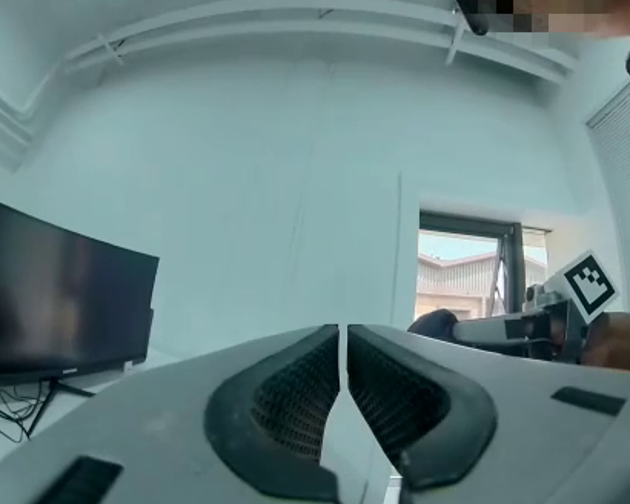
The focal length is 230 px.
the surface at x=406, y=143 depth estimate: 1193 mm
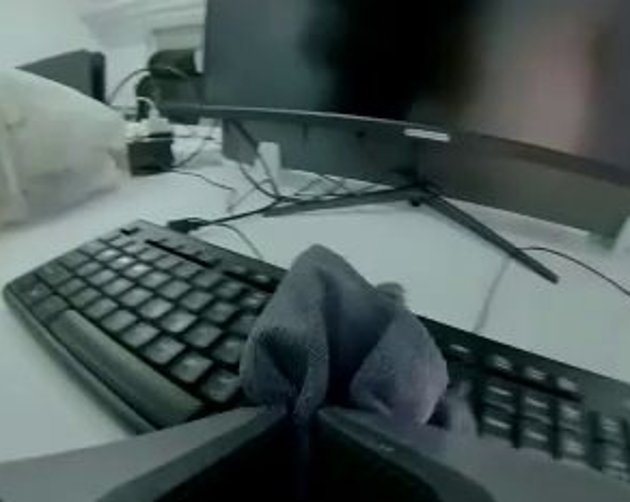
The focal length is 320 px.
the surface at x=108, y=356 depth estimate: 141 mm
